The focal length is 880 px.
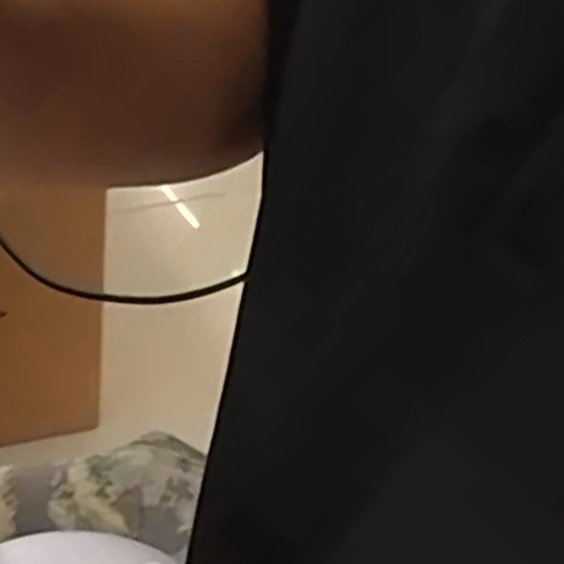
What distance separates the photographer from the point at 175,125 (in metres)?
0.298

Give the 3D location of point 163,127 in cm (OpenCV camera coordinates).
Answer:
(-4.0, -5.0, 29.3)

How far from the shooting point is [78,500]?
494 millimetres

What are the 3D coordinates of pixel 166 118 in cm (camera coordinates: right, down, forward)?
(-3.8, -5.3, 29.3)

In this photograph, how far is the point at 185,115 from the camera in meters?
0.300

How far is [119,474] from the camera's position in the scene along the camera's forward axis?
1.672 feet

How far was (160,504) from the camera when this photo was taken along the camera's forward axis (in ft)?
1.620

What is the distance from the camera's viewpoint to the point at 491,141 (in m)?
0.193

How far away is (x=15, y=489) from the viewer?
1.626 feet

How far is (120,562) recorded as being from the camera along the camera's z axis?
257 mm

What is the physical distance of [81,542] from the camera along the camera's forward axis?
0.262 meters
